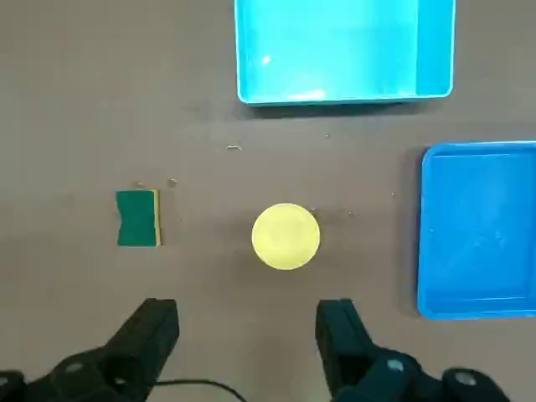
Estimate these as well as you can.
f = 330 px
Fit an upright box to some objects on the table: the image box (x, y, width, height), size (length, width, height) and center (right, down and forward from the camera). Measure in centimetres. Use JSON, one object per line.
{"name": "yellow round disc", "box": [252, 204, 68, 66], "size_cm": [11.7, 11.6, 4.1], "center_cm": [3.3, 6.2, 59.4]}

